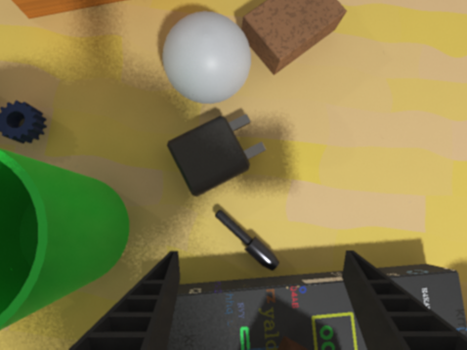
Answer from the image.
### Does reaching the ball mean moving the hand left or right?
left

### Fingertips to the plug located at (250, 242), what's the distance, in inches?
3.2 in

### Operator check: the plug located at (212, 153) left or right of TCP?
left

